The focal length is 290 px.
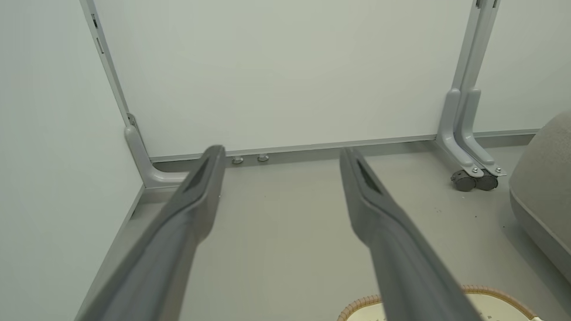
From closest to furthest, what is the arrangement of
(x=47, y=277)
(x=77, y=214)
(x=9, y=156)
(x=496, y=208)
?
(x=9, y=156) → (x=47, y=277) → (x=77, y=214) → (x=496, y=208)

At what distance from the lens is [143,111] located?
2.595ft

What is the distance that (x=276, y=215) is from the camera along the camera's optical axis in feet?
2.595

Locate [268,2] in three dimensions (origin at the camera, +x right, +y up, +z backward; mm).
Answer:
(-39, 384, -667)

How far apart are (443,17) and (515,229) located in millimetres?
568

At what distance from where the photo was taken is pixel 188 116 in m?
0.816

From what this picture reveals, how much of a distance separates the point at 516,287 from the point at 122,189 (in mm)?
885

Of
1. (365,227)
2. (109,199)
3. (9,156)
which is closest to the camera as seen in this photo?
(365,227)

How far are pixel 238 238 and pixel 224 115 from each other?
346 millimetres

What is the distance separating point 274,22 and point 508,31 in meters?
0.644

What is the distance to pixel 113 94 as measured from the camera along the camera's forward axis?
0.640m

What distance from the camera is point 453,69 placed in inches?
32.37

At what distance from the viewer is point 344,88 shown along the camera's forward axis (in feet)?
2.683

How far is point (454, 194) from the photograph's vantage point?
0.826 meters

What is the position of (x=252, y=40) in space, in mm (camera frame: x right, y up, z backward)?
(-84, 310, -713)

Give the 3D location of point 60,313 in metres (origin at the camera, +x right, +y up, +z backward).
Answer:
(-0.364, -0.249, -0.452)

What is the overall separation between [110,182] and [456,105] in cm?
96.7

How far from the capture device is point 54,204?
1.475 ft

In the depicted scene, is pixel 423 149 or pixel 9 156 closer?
pixel 9 156

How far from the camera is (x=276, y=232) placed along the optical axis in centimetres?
74.6

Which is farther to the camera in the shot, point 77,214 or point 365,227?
point 77,214

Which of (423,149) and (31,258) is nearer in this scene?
(31,258)

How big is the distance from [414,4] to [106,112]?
31.10 inches
